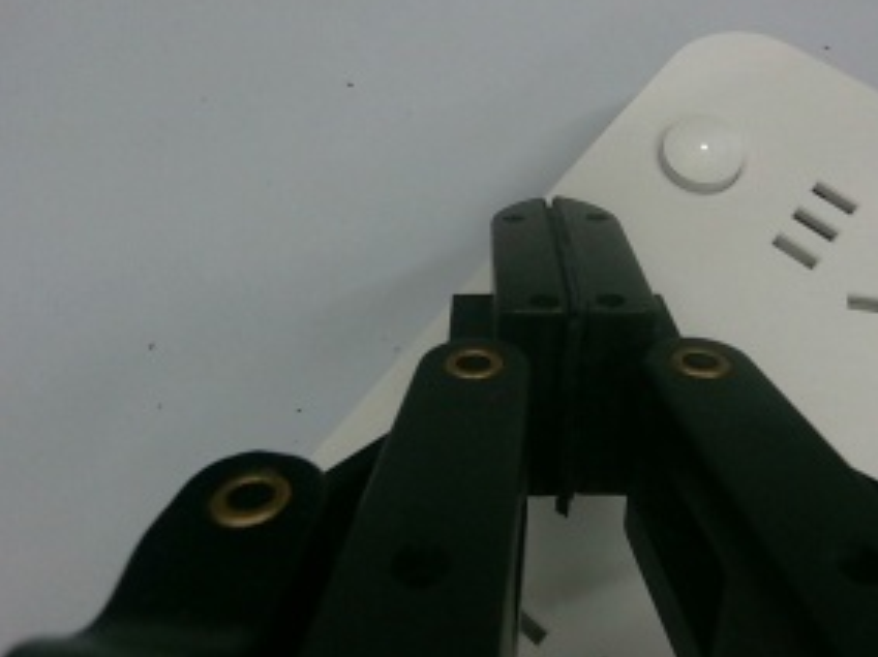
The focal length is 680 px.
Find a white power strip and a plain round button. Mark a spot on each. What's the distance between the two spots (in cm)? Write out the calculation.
White power strip: pixel (777, 292), depth ≈ 11.0 cm
Plain round button: pixel (702, 153), depth ≈ 12.0 cm
Offset across the image ≈ 2.7 cm
Depth offset = 12.0 - 11.0 = 1.0 cm
Distance = √(offset across the image² + depth offset²) = √(2.7² + 1.0²) = 2.9 cm
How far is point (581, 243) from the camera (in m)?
0.09
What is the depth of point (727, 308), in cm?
11.0
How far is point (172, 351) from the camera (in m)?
0.14
